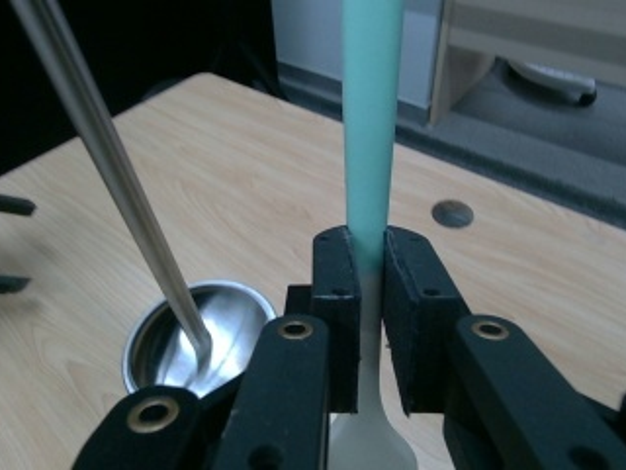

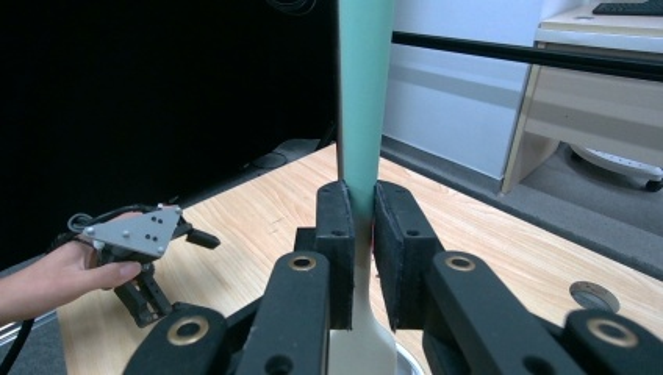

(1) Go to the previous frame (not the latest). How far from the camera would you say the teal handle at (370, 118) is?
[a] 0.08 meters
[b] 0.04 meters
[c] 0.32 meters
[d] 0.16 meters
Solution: a
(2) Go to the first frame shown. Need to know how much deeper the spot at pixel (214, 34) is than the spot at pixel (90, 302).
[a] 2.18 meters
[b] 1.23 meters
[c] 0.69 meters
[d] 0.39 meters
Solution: b
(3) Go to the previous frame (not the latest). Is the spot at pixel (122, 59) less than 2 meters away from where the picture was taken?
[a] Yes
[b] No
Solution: a
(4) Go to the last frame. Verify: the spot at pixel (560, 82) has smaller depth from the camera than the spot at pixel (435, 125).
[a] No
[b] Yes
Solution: b
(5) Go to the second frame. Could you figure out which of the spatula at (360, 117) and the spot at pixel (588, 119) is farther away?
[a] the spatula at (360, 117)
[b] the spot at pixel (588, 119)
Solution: b
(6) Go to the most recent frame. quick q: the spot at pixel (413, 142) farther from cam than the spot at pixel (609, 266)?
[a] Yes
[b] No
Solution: a
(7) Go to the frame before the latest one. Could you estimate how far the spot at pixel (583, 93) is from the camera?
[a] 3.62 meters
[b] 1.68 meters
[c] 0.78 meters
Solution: b
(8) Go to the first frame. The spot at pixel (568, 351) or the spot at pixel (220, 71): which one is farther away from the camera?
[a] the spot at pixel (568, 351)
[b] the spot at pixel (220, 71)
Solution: b
